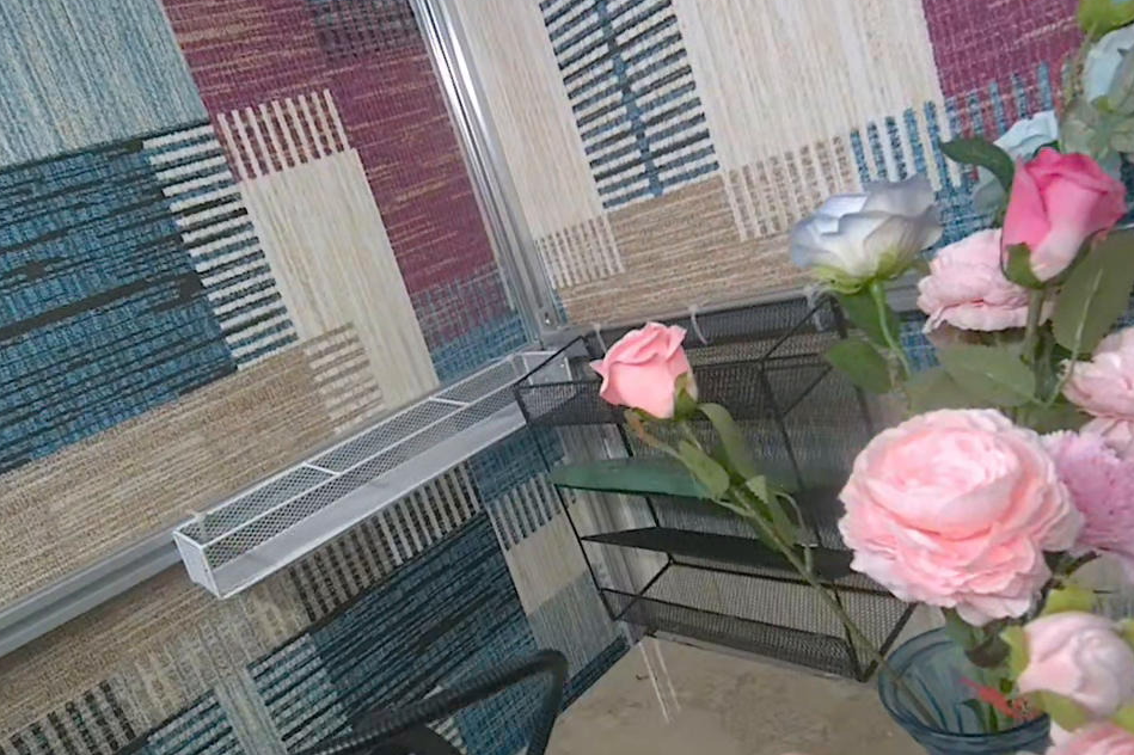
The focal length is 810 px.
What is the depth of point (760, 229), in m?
0.742
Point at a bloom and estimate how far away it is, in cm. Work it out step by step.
Location: (954, 496)
Edge pixels: (901, 597), (1014, 425)
Size in pixels = √((1014 - 901)² + (597 - 425)²) = 206 px
True size ≈ 7.1 cm
Depth = focal length · true size / size in pixels = 810 · 7.1 / 206 = 27.9 cm
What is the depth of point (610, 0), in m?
0.749
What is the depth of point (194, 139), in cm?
76.7
